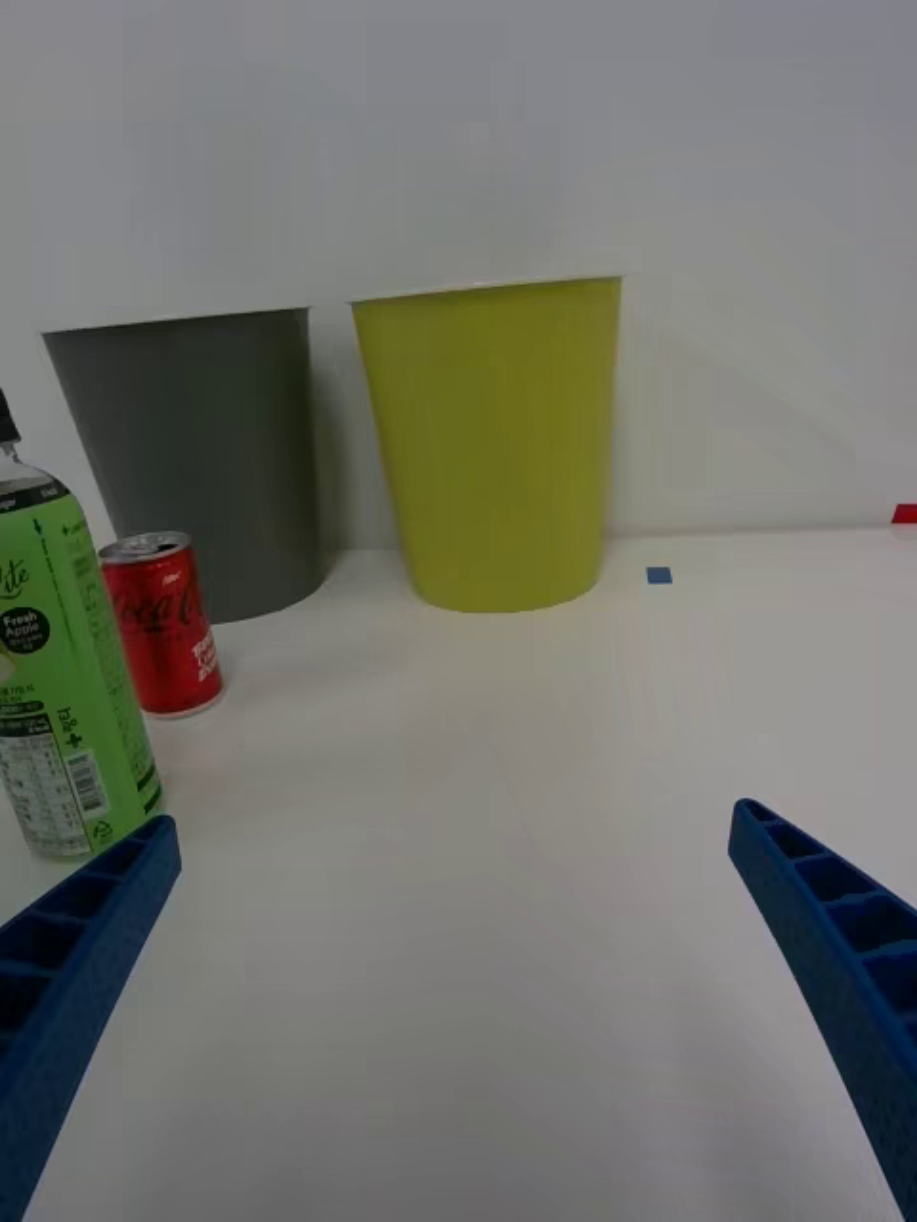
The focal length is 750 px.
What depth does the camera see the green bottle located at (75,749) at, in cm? 32.0 cm.
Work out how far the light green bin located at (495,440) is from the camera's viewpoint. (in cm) 51.1 cm.
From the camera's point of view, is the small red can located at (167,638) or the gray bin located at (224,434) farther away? The gray bin.
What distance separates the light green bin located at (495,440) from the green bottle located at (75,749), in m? 0.323 m.
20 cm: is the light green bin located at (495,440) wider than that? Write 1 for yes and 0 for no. 0
